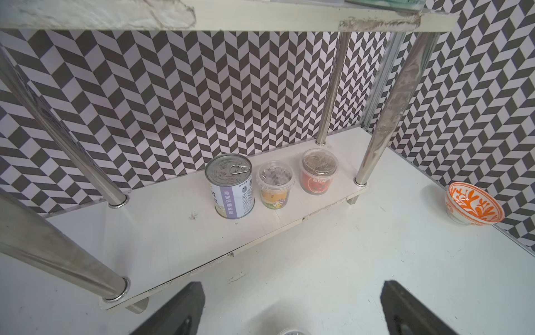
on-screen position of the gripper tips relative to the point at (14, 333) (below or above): above
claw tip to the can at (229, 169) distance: 24 cm
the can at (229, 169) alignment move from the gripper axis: 9 cm to the left, 4 cm down
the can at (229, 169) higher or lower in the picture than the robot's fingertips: higher
